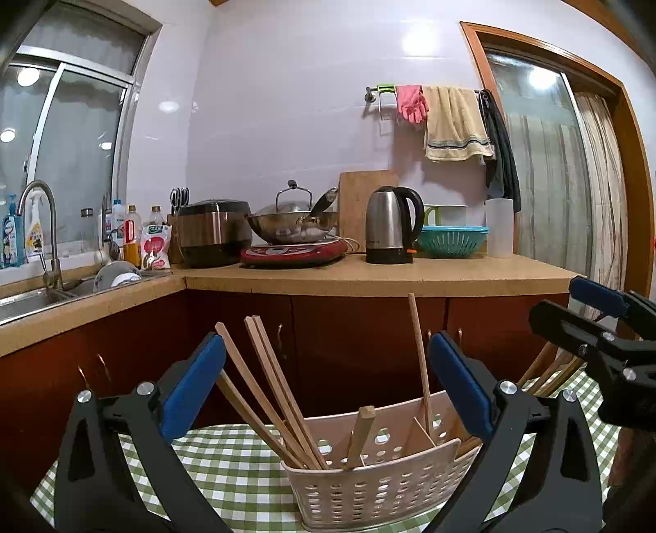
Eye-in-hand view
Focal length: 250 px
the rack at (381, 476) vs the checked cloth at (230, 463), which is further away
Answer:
checked cloth
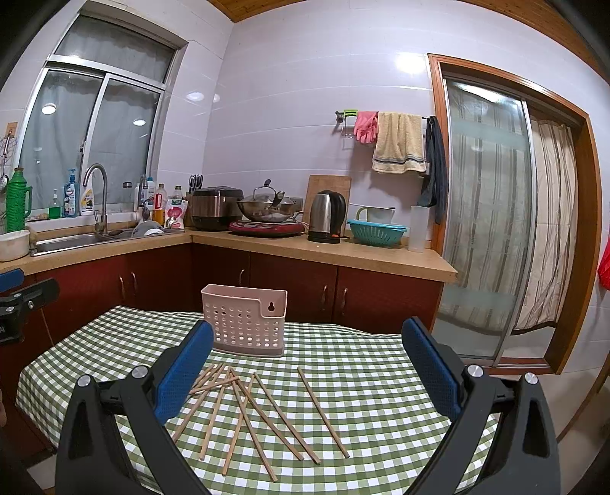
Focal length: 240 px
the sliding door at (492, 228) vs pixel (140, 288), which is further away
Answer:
sliding door at (492, 228)
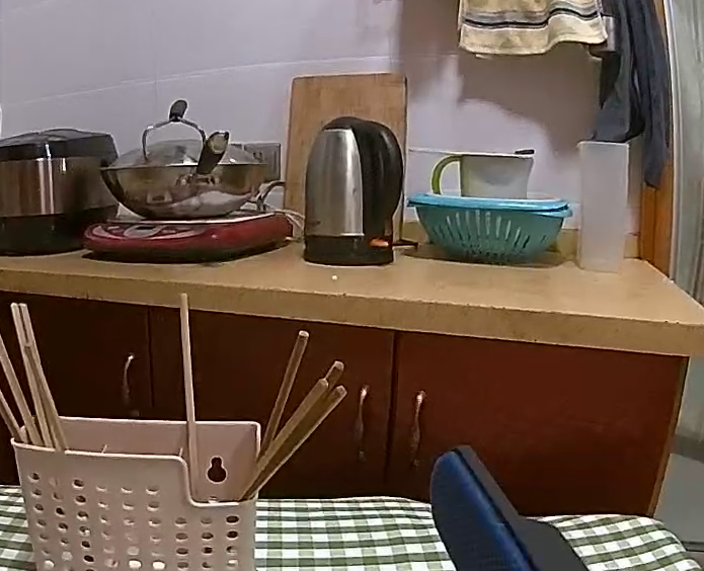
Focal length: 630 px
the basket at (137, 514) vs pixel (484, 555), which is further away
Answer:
basket at (137, 514)
